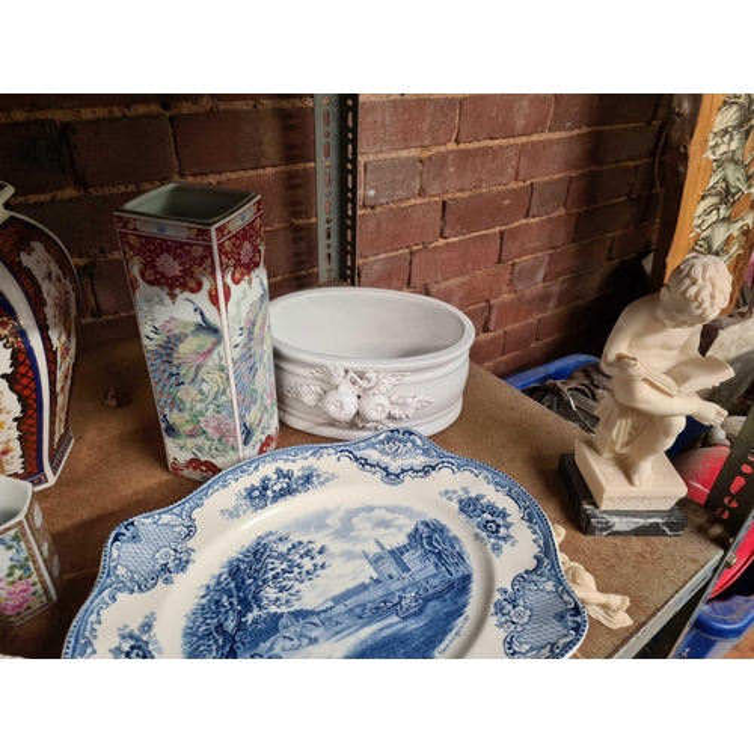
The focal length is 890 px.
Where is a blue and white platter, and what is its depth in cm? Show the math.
Location: (335, 564)
Edges: (100, 578), (557, 551)
Apparent size = √((557 - 100)² + (578 - 551)²) = 458 px
Actual size ≈ 35.8 cm
Distance = focal length · actual size / apparent size = 890 · 35.8 / 458 = 69.6 cm
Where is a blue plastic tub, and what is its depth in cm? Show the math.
Location: (549, 371)
Edges: (508, 383), (594, 356)
Apparent size = √((594 - 508)² + (383 - 356)²) = 90 px
Actual size ≈ 13.7 cm
Distance = focal length · actual size / apparent size = 890 · 13.7 / 90 = 135.5 cm
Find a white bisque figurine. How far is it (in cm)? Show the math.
Location: (655, 386)
Edges: (616, 507), (700, 254)
Apparent size = √((700 - 616)² + (507 - 254)²) = 267 px
Actual size ≈ 20.7 cm
Distance = focal length · actual size / apparent size = 890 · 20.7 / 267 = 69.0 cm
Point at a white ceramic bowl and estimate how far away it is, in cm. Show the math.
Location: (368, 361)
Edges: (275, 356), (468, 365)
Apparent size = √((468 - 275)² + (365 - 356)²) = 193 px
Actual size ≈ 18.0 cm
Distance = focal length · actual size / apparent size = 890 · 18.0 / 193 = 83.0 cm
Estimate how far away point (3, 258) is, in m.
0.668
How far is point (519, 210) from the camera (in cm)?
124.8
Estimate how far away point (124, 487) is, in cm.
77.0
